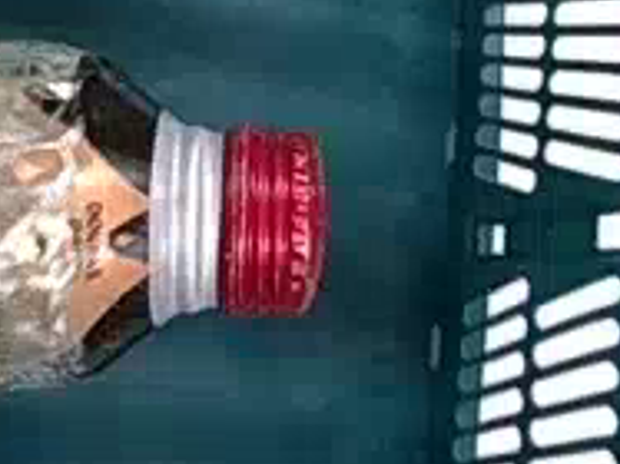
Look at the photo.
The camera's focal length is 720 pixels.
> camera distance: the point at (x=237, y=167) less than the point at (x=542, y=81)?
Yes
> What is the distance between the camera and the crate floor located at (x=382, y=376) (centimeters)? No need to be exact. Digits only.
31
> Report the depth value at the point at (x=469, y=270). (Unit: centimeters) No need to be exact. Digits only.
31
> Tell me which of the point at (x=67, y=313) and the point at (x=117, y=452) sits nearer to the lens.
point at (x=67, y=313)
